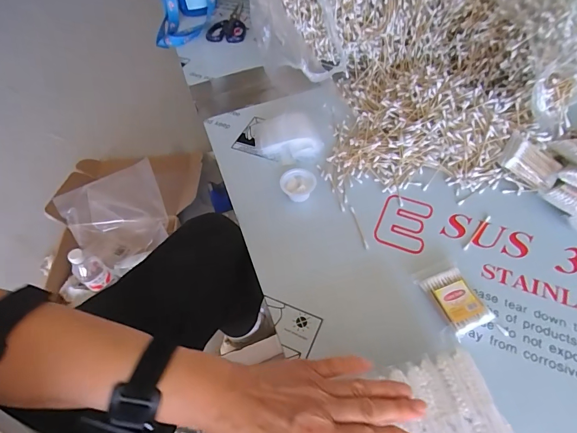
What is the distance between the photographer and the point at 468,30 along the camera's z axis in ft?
2.11

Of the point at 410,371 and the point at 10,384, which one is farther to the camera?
the point at 410,371

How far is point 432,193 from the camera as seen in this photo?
0.56 meters

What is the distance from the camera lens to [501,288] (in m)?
0.47

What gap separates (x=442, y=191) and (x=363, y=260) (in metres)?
0.17

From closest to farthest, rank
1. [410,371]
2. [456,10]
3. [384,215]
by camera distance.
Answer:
1. [410,371]
2. [384,215]
3. [456,10]

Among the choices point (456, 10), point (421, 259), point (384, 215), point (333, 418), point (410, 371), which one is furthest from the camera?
point (456, 10)

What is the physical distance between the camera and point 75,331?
0.27 meters

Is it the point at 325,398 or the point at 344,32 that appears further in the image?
the point at 344,32

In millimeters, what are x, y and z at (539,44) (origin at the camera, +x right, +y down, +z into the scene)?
(356, -244, 521)

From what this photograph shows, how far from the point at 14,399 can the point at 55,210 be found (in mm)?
898

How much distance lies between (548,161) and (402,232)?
0.25m

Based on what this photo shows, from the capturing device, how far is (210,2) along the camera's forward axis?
887mm

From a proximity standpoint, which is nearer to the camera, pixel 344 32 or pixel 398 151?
pixel 398 151

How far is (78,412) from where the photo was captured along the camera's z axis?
0.29 m

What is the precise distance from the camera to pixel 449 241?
20.18 inches

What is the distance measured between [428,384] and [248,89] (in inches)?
24.21

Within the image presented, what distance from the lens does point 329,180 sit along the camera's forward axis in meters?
0.58

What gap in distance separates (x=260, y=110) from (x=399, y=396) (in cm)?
54.0

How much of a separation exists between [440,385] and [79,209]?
1.01 meters

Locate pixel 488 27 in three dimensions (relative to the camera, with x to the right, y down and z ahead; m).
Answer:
(0.327, -0.309, 0.599)

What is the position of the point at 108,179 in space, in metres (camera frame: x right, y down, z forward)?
(-0.519, -0.106, 1.059)

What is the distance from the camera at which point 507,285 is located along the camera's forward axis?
473mm
